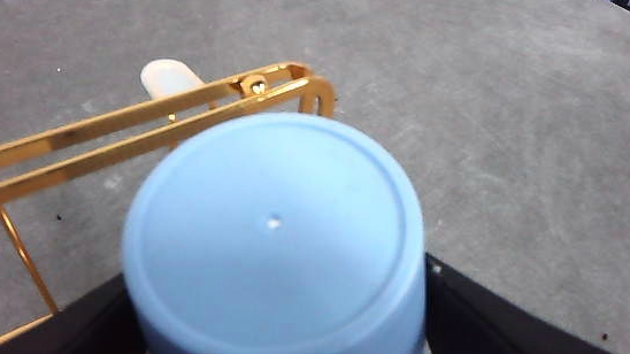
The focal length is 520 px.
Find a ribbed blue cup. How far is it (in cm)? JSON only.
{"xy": [274, 235], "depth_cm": 9.1}
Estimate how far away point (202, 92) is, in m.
0.17
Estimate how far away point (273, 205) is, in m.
0.10
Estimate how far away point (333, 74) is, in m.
0.46
